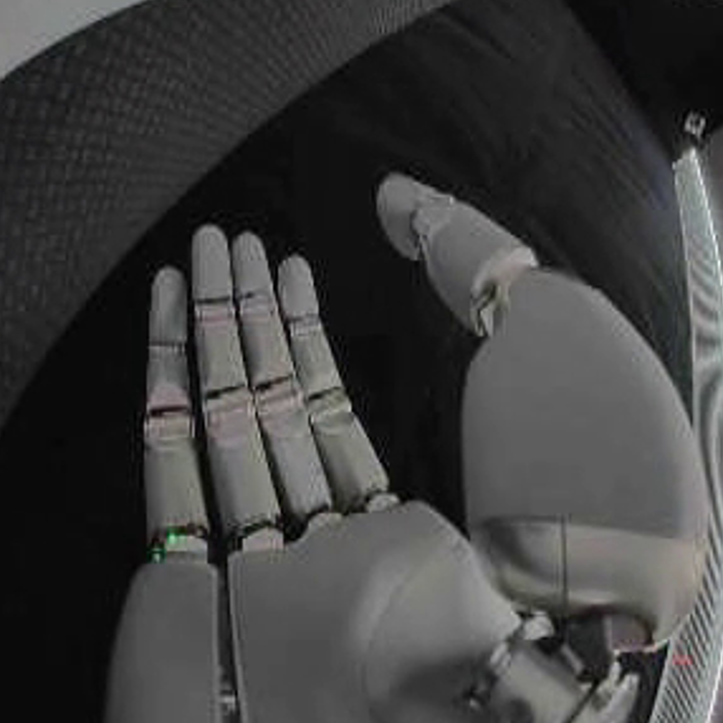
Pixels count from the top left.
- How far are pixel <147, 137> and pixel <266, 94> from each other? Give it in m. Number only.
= 0.123
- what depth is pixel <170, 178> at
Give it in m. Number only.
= 0.205
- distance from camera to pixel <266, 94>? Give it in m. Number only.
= 0.244
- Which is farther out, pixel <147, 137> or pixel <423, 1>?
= pixel <423, 1>
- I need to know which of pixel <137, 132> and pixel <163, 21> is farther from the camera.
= pixel <137, 132>
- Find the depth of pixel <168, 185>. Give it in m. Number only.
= 0.208
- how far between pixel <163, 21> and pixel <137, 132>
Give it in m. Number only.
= 0.054
